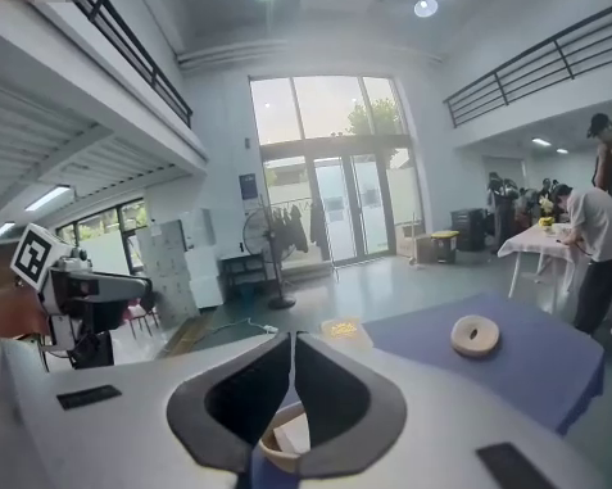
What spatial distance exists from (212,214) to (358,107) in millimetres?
3977

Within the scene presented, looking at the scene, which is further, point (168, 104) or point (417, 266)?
point (417, 266)

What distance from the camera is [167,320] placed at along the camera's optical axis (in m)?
2.949

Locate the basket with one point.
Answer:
(285, 461)

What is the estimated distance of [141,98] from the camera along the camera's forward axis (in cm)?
119.5

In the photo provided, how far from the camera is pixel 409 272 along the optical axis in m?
3.271

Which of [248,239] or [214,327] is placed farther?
[248,239]

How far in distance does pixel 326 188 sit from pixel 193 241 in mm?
2760

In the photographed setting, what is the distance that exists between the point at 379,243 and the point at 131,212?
5.419 meters

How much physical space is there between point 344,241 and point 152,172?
414.1 centimetres

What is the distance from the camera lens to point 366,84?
3.753 metres

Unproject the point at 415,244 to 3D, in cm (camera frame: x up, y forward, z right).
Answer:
(-1.9, 353.6, 212.7)

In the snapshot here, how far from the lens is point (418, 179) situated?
417.2cm

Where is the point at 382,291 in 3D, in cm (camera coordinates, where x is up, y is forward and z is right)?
(-72.2, 281.0, 115.9)

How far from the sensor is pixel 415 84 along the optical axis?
3675 millimetres

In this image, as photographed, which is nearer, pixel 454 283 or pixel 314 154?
pixel 454 283

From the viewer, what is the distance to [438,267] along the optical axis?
10.444 feet

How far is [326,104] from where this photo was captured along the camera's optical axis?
3.652 meters
